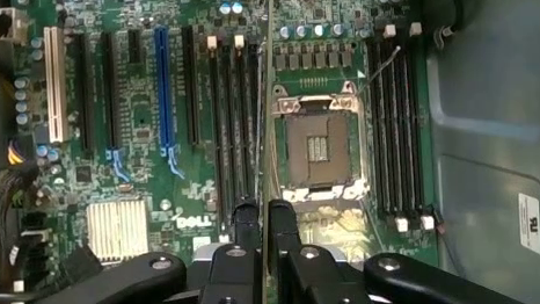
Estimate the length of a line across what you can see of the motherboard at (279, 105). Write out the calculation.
Physical size ~ 31.8 cm
Endpoints: (16, 121), (426, 97)
Size in the image = sqrt((426 - 16)**2 + (121 - 97)**2) = 411 px
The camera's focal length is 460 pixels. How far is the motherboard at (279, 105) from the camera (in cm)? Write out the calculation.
Distance = focal length * physical size / size in the image = 460 * 31.8 / 411 = 35.6 cm
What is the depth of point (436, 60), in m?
0.352
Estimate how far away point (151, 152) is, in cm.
35.5
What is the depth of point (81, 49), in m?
0.348
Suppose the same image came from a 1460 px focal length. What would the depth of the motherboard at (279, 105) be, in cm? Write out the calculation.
Distance = focal length * physical size / size in the image = 1460 * 31.8 / 411 = 113.0 cm
